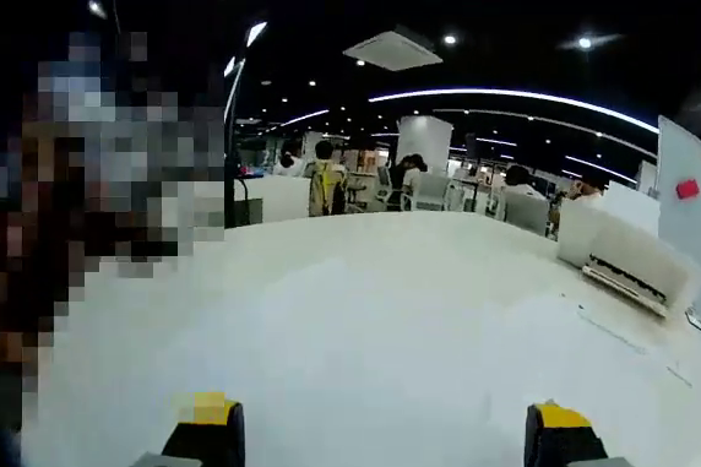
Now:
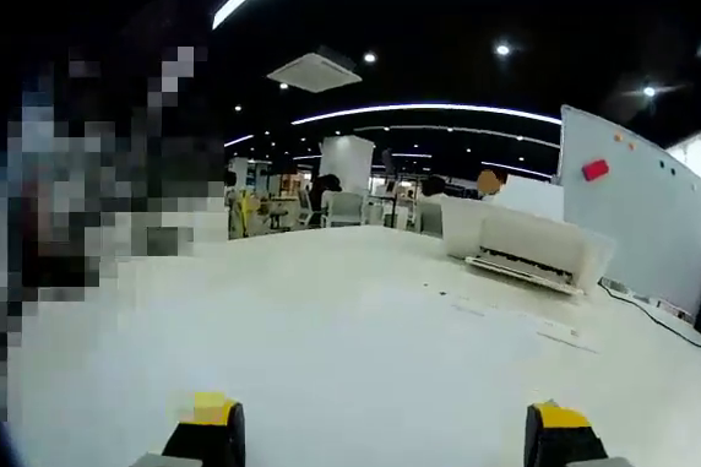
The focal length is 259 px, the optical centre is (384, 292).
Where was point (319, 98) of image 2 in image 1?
[397, 77]
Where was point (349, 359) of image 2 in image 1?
[543, 381]
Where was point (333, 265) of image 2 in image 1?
[468, 259]
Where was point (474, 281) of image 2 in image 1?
[593, 293]
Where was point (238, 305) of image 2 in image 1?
[395, 303]
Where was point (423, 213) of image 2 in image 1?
[507, 203]
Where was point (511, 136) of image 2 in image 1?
[591, 132]
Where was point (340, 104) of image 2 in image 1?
[418, 84]
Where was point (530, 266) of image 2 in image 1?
[631, 282]
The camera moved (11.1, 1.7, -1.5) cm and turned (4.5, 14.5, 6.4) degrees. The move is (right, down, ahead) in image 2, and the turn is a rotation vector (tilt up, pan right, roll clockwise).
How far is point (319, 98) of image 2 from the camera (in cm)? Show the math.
Same point in image 1: (397, 77)
Lens distortion: too large to triangulate
Depth ~ 351.2 cm
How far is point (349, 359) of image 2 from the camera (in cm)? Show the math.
Same point in image 1: (543, 381)
Lens distortion: too large to triangulate
Depth ~ 19.3 cm
